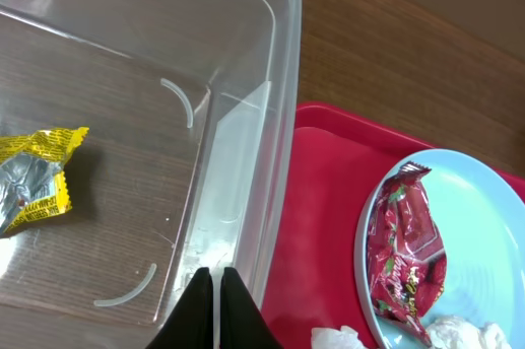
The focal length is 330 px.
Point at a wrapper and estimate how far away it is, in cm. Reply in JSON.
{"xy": [405, 252], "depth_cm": 23.1}
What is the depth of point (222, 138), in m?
0.21
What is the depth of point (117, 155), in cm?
20.2
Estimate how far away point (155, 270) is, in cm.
19.2
